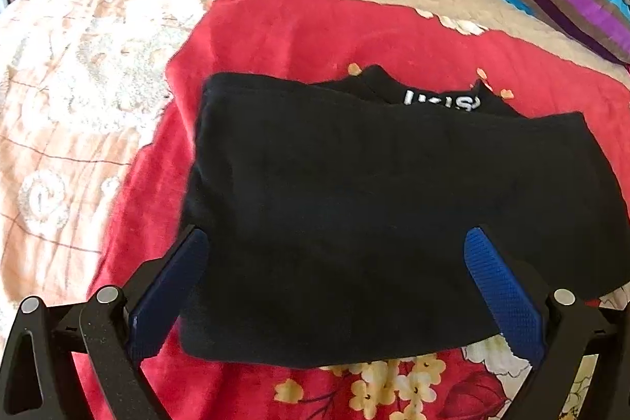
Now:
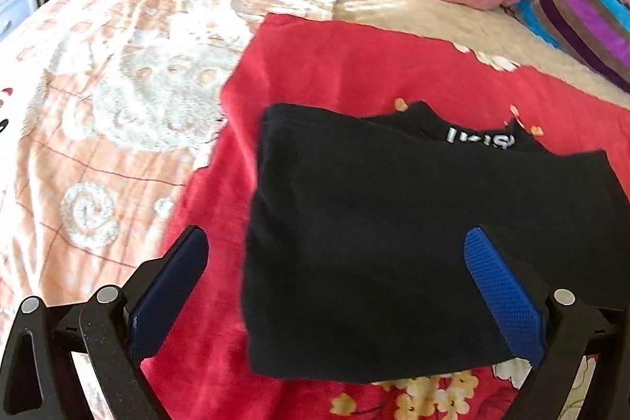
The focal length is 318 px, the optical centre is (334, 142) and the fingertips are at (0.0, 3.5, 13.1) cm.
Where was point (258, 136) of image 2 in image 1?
[198, 108]
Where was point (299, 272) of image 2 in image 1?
[235, 247]
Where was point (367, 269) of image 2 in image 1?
[311, 243]
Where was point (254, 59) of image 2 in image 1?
[202, 33]
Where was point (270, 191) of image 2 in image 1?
[206, 163]
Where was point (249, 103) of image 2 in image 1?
[192, 76]
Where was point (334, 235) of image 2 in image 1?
[274, 206]
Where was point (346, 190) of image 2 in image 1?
[286, 157]
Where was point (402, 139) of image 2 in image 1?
[353, 104]
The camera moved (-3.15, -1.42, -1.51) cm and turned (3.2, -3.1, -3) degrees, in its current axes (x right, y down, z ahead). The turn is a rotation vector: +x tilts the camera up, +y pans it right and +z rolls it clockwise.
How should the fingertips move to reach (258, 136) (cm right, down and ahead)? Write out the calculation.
In image 1: (198, 108)
Lens distortion: too large to triangulate
Estimated depth ≈ 26.5 cm
Right of the camera = (x - centre x) * depth / focal length = (258 - 334) * 26.5 / 318 = -6.3 cm
Down from the camera = (y - centre y) * depth / focal length = (136 - 142) * 26.5 / 318 = -0.5 cm
From the fingertips = (right, down, depth) - fingertips = (-6.3, -0.5, 26.5) - (0.0, 3.5, 13.1) = (-6.3, -4.0, 13.4) cm
Would the fingertips close on that exact spot? no
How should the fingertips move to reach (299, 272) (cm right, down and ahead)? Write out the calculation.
In image 1: (235, 247)
Lens distortion: too large to triangulate
Estimated depth ≈ 19.2 cm
Right of the camera ≈ -2.3 cm
Down from the camera ≈ 8.4 cm
From the fingertips = (right, down, depth) - fingertips = (-2.3, 8.4, 19.2) - (0.0, 3.5, 13.1) = (-2.3, 4.9, 6.1) cm
Would the fingertips close on that exact spot? no
